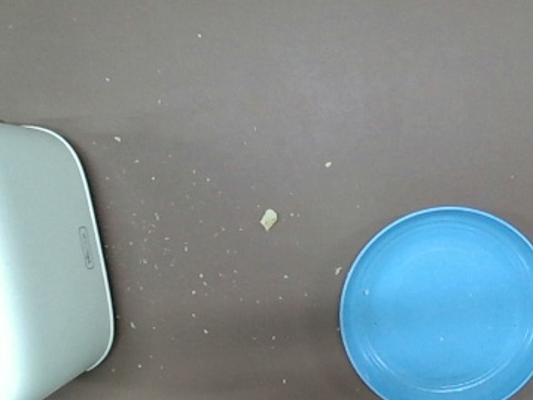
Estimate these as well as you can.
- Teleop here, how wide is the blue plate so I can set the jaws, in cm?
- 20 cm.
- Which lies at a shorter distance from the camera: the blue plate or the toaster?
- The toaster.
